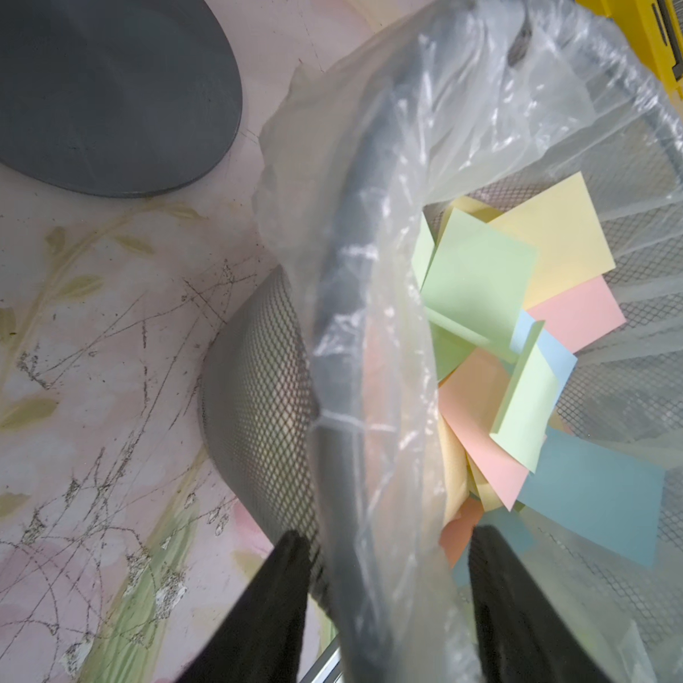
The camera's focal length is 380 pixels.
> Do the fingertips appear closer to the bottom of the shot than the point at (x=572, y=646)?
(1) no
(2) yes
(1) no
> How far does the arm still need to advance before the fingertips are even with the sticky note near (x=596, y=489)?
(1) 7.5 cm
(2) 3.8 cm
(1) 7.5 cm
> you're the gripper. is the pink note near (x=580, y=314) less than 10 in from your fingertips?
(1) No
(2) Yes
(2) Yes
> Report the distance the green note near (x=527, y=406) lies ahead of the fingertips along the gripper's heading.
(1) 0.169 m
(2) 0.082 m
(2) 0.082 m
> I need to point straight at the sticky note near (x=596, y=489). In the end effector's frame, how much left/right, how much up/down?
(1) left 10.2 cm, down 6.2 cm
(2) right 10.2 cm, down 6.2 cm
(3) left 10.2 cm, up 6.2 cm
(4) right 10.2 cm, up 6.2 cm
(2) right 10.2 cm, down 6.2 cm
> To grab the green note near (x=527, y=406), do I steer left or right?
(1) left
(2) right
(2) right
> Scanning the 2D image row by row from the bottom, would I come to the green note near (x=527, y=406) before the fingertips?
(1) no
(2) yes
(1) no
